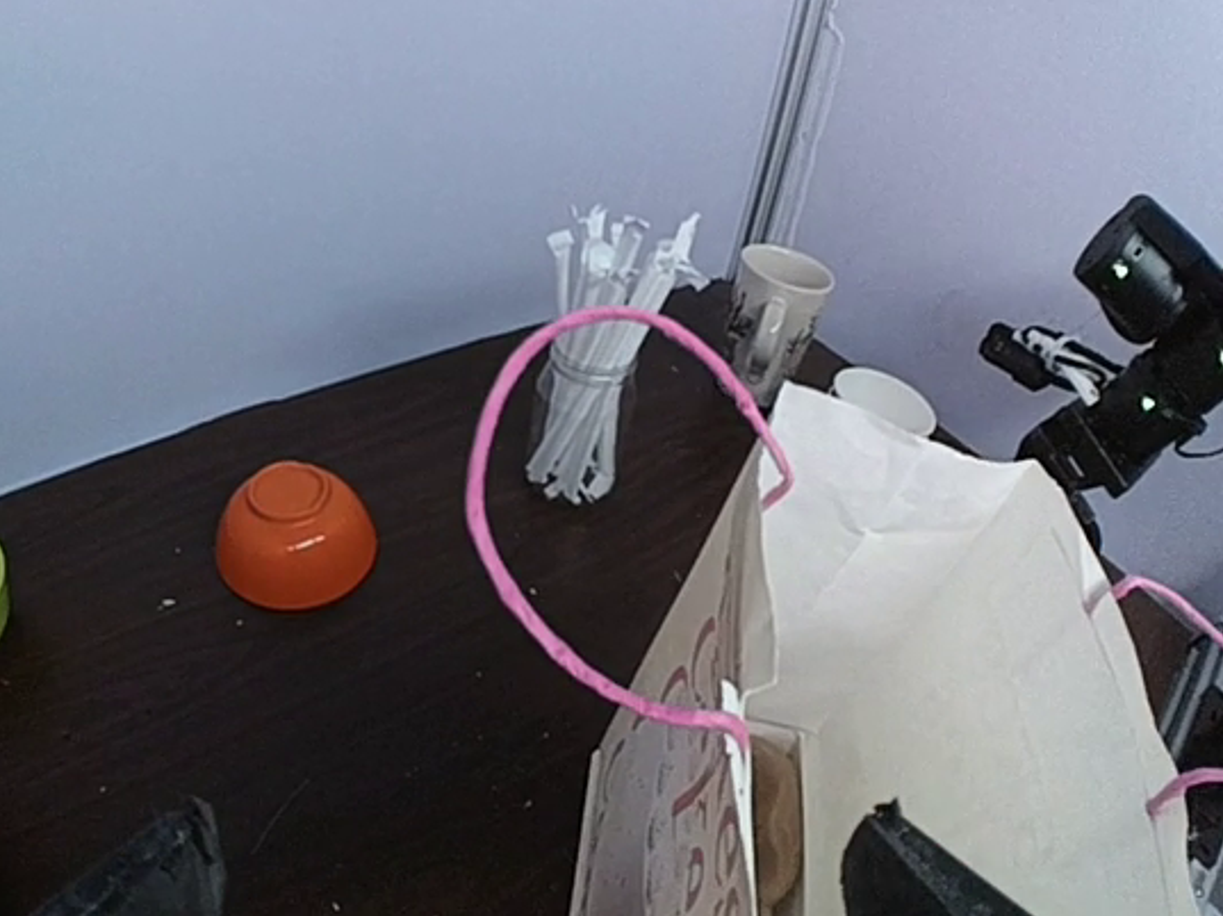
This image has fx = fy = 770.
**Question:** width of the small orange bowl at pixel (299,536) less than 9 in?
**Answer:** yes

**Question:** Please say which way the small orange bowl at pixel (299,536) must be moved horizontally for it to be centred in this photo.
**Answer:** right

